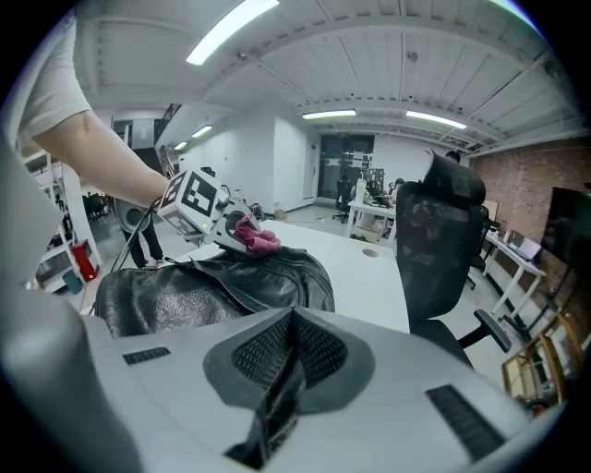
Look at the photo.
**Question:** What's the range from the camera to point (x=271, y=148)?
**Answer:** Looking through the camera, point (x=271, y=148) is about 2742 mm away.

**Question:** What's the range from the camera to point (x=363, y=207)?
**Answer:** Looking through the camera, point (x=363, y=207) is about 1369 mm away.

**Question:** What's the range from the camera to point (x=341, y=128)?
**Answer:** Looking through the camera, point (x=341, y=128) is about 3434 mm away.

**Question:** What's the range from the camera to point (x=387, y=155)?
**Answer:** Looking through the camera, point (x=387, y=155) is about 3388 mm away.

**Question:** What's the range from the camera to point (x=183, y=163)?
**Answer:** Looking through the camera, point (x=183, y=163) is about 4487 mm away.

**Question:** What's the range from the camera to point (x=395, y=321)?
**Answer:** Looking through the camera, point (x=395, y=321) is about 209 mm away.

